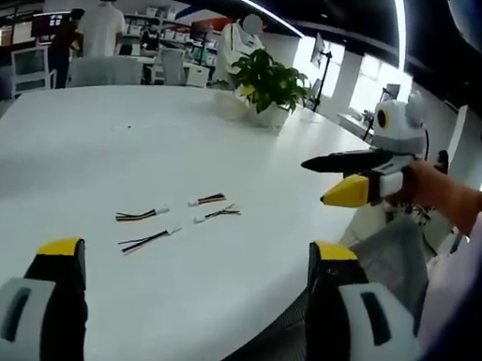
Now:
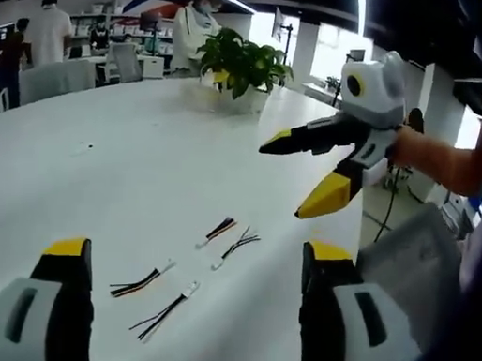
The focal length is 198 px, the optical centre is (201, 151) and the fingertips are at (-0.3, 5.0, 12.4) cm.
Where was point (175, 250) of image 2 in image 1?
[171, 201]
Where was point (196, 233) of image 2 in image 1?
[191, 196]
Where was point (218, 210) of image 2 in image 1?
[215, 187]
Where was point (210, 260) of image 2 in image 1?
[195, 215]
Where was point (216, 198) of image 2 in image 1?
[216, 179]
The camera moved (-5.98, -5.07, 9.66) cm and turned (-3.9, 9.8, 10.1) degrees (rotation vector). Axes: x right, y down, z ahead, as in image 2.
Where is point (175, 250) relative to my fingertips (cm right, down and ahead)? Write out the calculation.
Match in image 1: (171, 201)
Lens distortion: too large to triangulate
Depth ≈ 24.1 cm
Right of the camera ≈ -3.5 cm
Down from the camera ≈ 13.3 cm
Offset = (right, down, depth) − fingertips = (-3.5, 13.3, 24.1) − (-0.3, 5.0, 12.4) = (-3.2, 8.3, 11.7) cm
Would the fingertips close on that exact spot? no
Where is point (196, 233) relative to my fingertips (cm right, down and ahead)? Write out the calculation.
Match in image 1: (191, 196)
Lens distortion: too large to triangulate
Depth ≈ 27.1 cm
Right of the camera ≈ -0.7 cm
Down from the camera ≈ 12.1 cm
Offset = (right, down, depth) − fingertips = (-0.7, 12.1, 27.1) − (-0.3, 5.0, 12.4) = (-0.4, 7.1, 14.7) cm
Would the fingertips close on that exact spot? no
